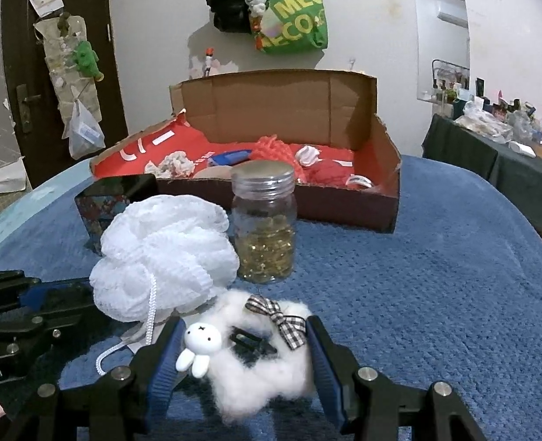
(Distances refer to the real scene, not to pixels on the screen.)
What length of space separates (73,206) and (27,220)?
11.3cm

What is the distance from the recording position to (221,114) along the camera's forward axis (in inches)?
18.65

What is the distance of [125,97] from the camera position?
4.756 feet

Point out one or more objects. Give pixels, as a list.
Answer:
- dark door [23,59]
- cluttered dark side table [505,155]
- green bag [293,19]

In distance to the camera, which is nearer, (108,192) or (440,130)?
(108,192)

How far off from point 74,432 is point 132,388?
0.03 m

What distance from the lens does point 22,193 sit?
82.2 centimetres

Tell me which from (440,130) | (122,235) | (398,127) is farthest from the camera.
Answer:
(398,127)

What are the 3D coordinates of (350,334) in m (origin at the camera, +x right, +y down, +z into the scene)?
(0.048, 0.065, 0.144)

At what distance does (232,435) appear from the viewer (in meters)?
0.09

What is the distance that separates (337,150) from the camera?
0.44 metres

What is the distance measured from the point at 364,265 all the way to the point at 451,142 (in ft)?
3.37

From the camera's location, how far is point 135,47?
1.26 meters

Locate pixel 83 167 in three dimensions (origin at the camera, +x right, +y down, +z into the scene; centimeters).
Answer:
(-45.1, -14.5, 53.3)

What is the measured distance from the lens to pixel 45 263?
0.20m

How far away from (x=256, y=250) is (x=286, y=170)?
5.5cm

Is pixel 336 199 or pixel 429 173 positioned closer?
pixel 336 199

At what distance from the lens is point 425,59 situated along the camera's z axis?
3.175 ft
